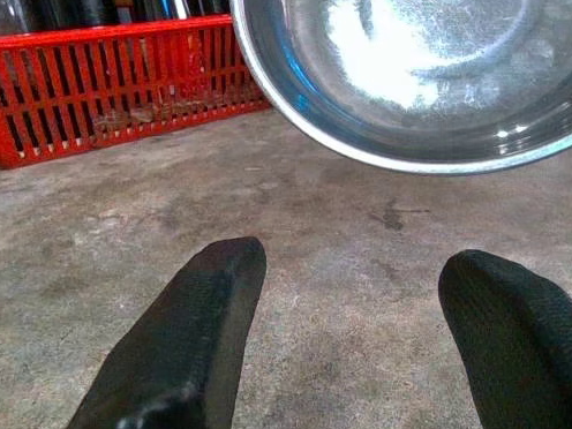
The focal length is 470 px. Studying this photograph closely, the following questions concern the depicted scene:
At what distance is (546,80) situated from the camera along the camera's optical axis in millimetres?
159

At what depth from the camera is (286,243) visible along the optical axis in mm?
214

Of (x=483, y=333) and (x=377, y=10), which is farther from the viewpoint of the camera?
(x=377, y=10)

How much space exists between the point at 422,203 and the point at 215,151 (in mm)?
167

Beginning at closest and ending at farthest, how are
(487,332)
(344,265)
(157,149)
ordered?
(487,332) → (344,265) → (157,149)

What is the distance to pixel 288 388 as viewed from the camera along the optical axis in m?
0.137

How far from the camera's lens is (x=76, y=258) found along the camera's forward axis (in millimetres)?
219

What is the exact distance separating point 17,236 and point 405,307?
194mm

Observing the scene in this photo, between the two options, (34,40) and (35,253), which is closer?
(35,253)

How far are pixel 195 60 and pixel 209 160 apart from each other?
10.5cm

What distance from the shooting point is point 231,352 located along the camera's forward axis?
7.6 cm

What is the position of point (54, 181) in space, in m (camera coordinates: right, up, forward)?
(-0.148, 0.021, 0.313)

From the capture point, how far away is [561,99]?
152 millimetres

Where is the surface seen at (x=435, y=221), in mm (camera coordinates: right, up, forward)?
(71, -4, 219)

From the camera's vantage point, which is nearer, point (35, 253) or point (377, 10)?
point (377, 10)

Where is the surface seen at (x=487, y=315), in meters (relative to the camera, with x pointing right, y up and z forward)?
(0.036, -0.018, 0.081)

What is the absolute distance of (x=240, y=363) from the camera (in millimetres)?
92

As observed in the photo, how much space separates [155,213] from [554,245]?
0.195 m

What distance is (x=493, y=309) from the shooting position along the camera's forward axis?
79 millimetres

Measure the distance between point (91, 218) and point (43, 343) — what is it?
103 mm

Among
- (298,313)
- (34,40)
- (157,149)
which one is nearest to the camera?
(298,313)

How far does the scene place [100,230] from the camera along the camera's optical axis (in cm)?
24.4

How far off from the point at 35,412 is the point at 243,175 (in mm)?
183
